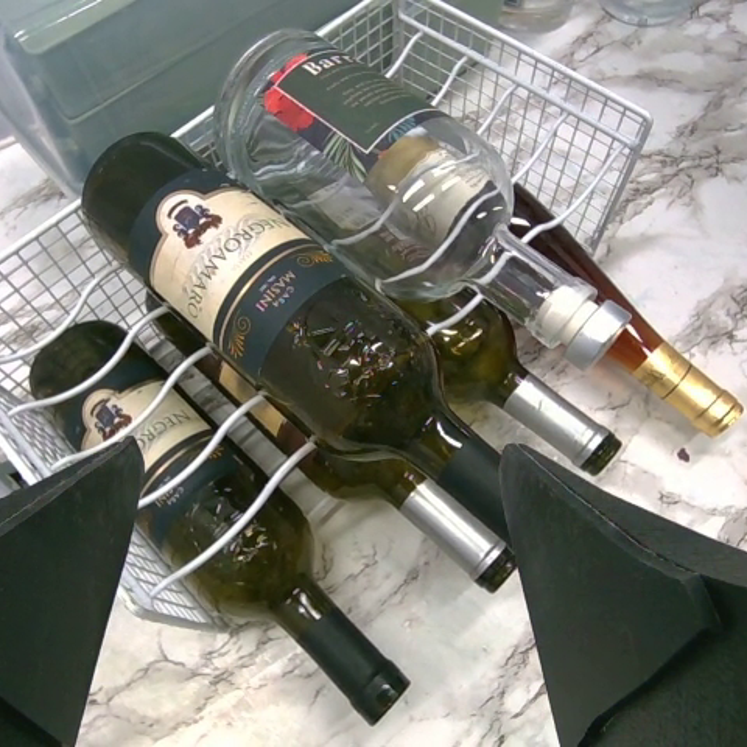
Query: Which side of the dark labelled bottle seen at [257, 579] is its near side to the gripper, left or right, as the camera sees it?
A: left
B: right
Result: B: right
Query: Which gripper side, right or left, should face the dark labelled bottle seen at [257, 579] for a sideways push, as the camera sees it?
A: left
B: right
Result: A: left
